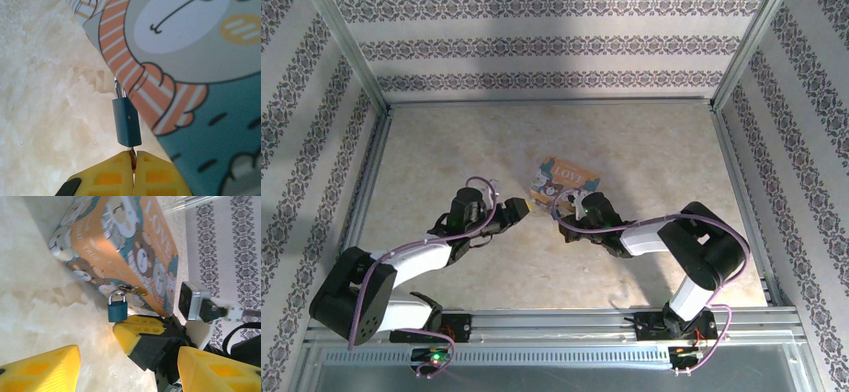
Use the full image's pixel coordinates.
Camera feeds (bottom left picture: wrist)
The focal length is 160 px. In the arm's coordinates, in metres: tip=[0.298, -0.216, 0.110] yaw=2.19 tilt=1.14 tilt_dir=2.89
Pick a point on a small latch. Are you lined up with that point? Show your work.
Small latch: pixel (132, 290)
Going straight down, the gripper lands at: (37, 342)
Error right in the image: about 0.071 m
Error up in the image: about 0.055 m
Image right, in the arm's axes = (cos(yaw), sin(yaw)) = (cos(2.19), sin(2.19)) = (-0.580, 0.814)
Image up, in the arm's axes = (-sin(yaw), cos(yaw)) = (-0.814, -0.580)
Move = error right * image right + error up * image up = 0.071 * (-0.580, 0.814) + 0.055 * (-0.814, -0.580) = (-0.086, 0.026) m
Goal = tip + move = (0.298, -0.216) + (-0.086, 0.026) = (0.212, -0.190) m
Distance to move = sqrt((-0.086)^2 + 0.026^2) = 0.090 m
Lined up (within 0.02 m)? 0.090 >= 0.02, so no
